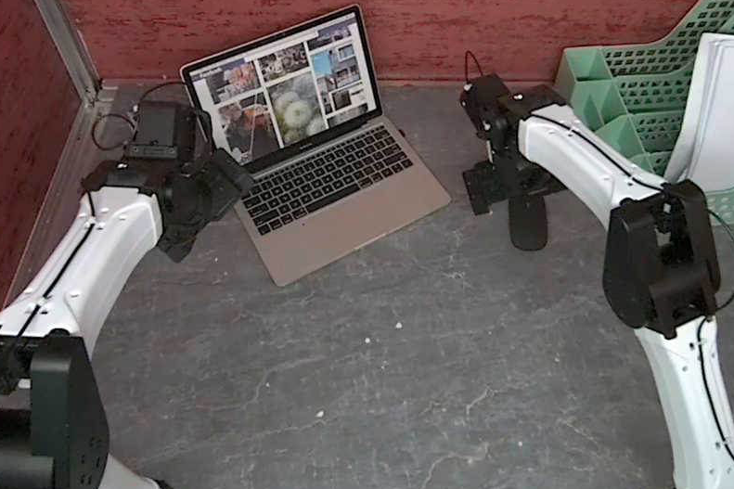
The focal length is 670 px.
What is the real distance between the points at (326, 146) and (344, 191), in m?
0.10
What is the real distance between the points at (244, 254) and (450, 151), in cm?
38.1
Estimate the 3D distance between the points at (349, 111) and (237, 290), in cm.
35.1
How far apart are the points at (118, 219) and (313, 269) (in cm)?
45.1
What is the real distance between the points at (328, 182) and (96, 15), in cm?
49.9
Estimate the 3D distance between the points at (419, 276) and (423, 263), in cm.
2.4
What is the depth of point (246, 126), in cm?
106.6
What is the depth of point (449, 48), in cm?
121.8
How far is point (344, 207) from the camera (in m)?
1.06
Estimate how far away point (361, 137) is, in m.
1.14
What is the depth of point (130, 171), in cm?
63.2
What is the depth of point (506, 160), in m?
0.85
